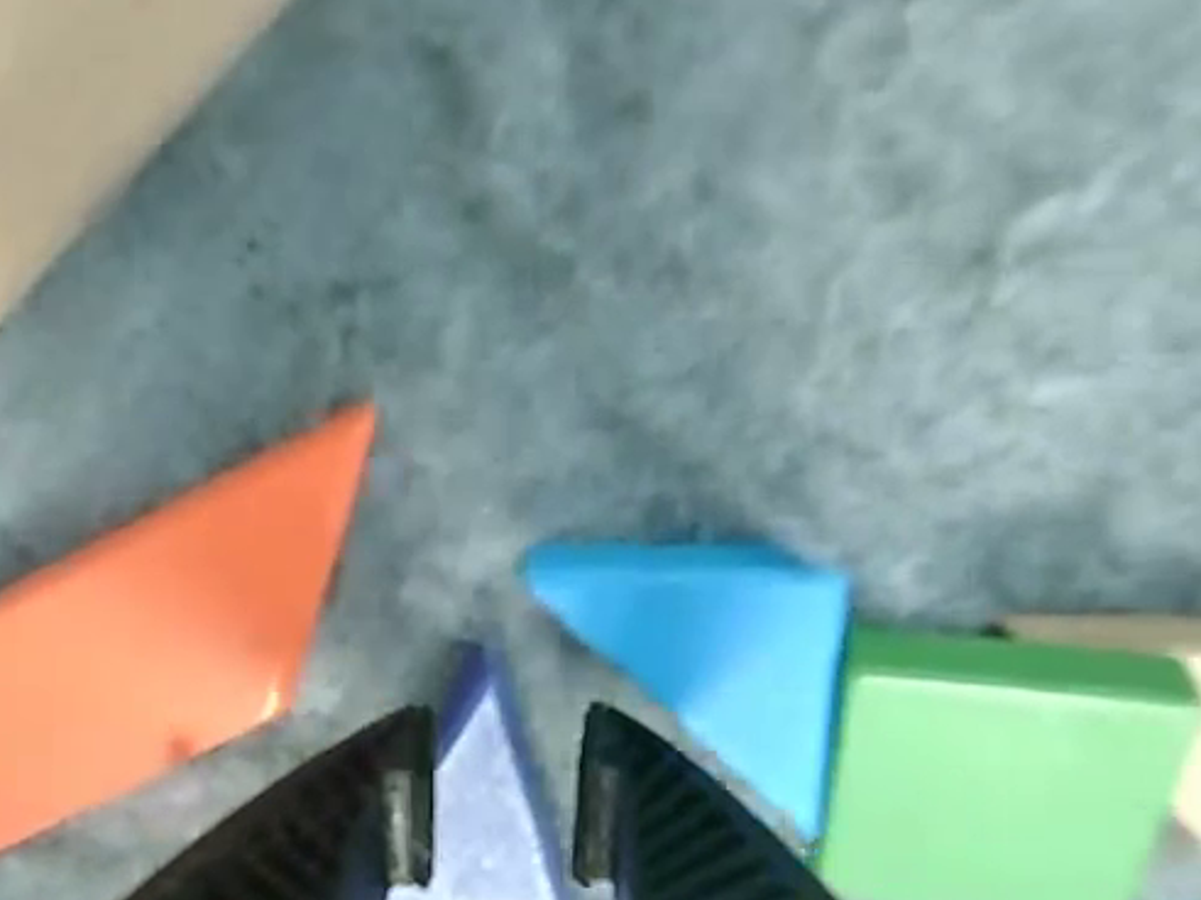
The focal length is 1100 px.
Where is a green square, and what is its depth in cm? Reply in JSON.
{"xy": [1006, 766], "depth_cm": 11.8}
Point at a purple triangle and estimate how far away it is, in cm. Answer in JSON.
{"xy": [487, 891], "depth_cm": 13.4}
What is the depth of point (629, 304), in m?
0.113
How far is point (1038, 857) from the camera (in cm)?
12.4
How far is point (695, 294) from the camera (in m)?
0.113
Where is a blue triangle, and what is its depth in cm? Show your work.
Position in the image: (715, 646)
Edges: (663, 706), (794, 557)
Size in the image = √((794 − 663)² + (706 − 557)²) = 198 px
Real size ≈ 2.1 cm
Depth = focal length × real size / size in the image = 1100 × 2.1 / 198 = 11.7 cm
